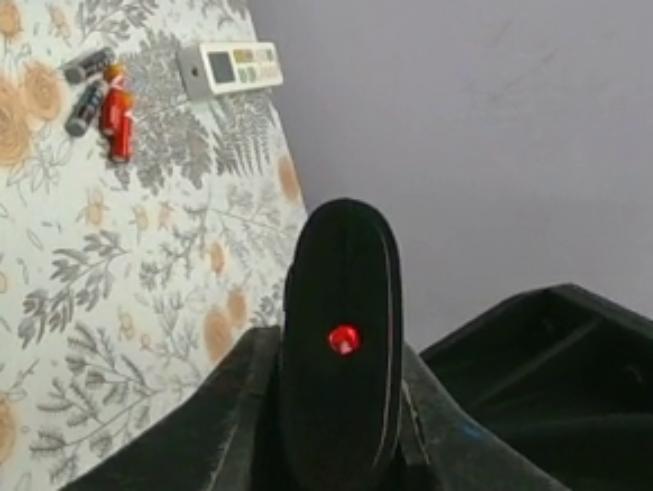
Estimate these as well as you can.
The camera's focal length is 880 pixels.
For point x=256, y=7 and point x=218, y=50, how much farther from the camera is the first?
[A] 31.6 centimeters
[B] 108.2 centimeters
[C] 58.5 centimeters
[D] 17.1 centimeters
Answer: [D]
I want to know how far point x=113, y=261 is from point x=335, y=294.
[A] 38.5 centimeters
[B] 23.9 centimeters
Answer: [A]
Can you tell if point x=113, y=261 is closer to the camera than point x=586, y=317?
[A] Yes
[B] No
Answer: [B]
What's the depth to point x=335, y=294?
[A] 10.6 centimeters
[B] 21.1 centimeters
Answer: [A]
